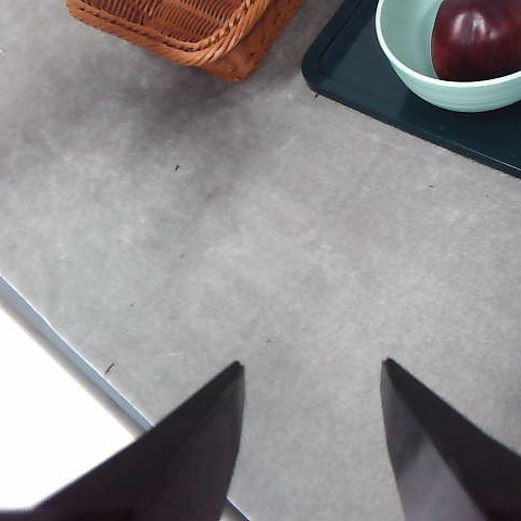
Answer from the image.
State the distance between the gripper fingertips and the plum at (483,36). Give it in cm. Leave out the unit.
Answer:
23.8
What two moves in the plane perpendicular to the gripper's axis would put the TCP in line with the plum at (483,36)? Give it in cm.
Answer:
right: 9.6; up: 8.9
